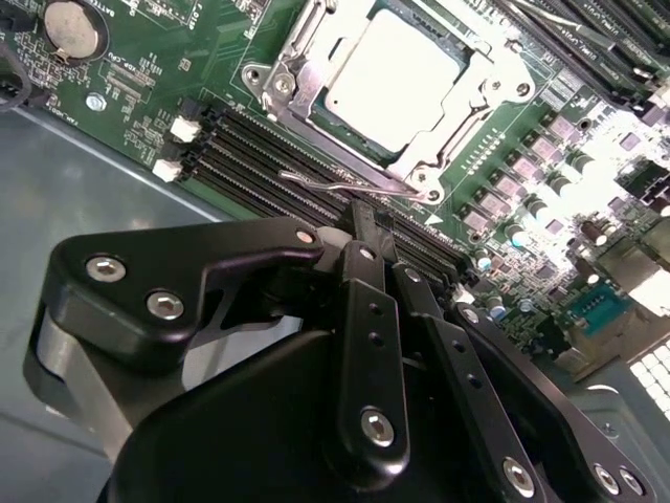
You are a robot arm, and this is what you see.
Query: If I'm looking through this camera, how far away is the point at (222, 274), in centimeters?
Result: 8.9cm
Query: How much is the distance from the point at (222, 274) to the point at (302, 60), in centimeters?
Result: 10.7cm
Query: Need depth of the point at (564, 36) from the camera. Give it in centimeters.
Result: 15.5cm
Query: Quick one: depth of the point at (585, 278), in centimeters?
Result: 20.0cm
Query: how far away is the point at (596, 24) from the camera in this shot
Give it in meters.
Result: 0.152m
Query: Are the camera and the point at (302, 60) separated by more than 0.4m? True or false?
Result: false
